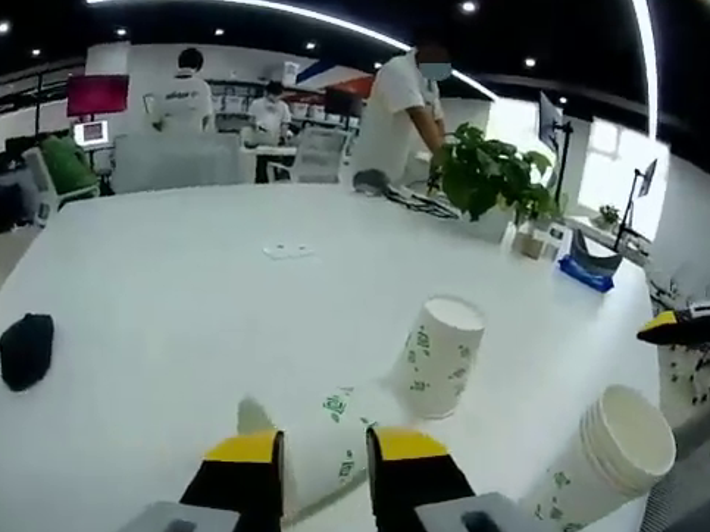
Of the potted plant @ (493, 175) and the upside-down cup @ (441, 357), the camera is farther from the potted plant.
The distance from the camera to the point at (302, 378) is 25.0 cm.
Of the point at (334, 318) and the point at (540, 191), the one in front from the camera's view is the point at (334, 318).
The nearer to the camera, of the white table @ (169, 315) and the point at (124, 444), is the point at (124, 444).
